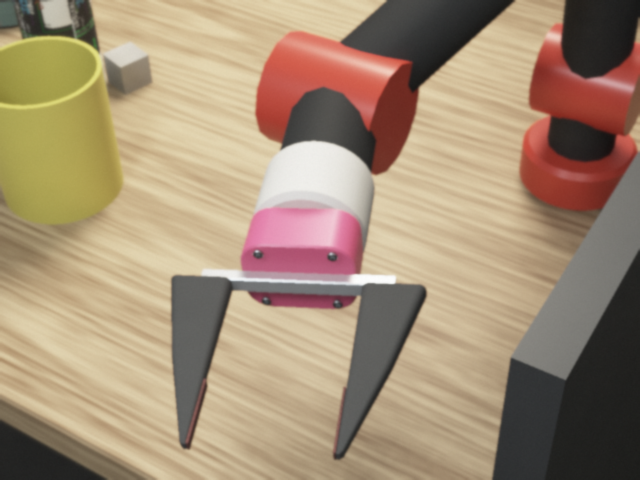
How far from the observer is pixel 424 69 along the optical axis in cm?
56.9

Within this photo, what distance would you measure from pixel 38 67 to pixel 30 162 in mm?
89

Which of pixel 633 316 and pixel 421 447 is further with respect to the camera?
pixel 421 447

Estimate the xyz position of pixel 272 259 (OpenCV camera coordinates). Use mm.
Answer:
(-22, 9, 473)

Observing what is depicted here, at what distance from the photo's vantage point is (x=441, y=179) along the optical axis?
0.799 m

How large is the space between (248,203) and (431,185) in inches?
5.51

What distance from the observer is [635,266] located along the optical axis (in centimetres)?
40.4

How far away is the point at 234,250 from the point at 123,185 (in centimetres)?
11.8

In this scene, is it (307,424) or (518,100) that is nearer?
(307,424)

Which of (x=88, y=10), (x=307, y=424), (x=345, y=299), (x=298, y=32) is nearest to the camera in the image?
(x=345, y=299)

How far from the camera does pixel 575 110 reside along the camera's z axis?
721mm

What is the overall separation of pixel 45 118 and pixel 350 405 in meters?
0.381

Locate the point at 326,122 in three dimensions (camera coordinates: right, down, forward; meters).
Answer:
(0.003, -0.059, 0.526)

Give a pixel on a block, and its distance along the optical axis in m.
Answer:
(127, 68), 0.878 m

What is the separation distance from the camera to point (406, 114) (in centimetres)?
58.1

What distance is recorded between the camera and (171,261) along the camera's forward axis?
73.8 centimetres

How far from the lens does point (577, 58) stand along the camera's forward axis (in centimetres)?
69.9

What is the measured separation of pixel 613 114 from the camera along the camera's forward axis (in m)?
0.706
